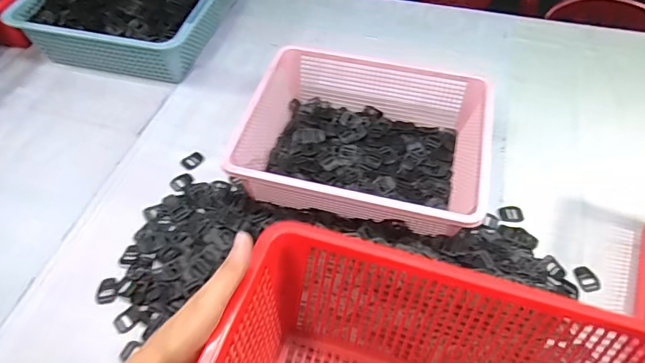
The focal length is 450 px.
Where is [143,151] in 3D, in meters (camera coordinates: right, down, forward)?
(-0.329, -0.055, 0.824)

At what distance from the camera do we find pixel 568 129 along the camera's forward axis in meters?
0.882

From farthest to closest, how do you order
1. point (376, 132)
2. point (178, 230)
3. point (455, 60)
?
point (455, 60)
point (376, 132)
point (178, 230)

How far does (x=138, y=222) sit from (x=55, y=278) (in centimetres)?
14.3

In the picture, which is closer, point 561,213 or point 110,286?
point 110,286

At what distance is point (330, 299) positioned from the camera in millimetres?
584

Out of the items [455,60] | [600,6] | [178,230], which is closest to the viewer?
[178,230]

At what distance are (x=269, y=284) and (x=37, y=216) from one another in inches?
22.10

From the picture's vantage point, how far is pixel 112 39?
0.920 m

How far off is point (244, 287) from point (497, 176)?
1.956 ft

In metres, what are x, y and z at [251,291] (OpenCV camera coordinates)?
(-0.054, 0.084, 0.341)

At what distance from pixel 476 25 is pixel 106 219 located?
912 mm

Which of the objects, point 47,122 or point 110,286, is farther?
point 47,122

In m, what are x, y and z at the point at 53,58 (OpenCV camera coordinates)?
(-0.604, -0.275, 1.005)

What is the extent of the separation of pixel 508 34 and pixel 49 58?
1.051m

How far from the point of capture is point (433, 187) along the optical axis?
75.9 cm

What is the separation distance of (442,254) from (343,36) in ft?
2.071

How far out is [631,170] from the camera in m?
0.814

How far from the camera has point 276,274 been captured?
384 millimetres

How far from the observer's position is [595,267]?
68.2 centimetres

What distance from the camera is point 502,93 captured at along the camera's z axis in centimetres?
94.3

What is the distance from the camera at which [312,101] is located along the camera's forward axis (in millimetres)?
881

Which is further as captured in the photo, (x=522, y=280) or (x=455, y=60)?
(x=455, y=60)
